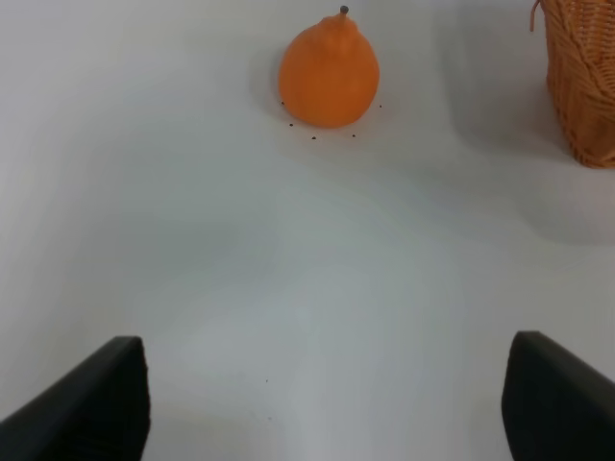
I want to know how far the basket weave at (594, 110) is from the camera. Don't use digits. forty-two centimetres
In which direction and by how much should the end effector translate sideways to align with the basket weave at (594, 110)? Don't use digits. twenty centimetres right
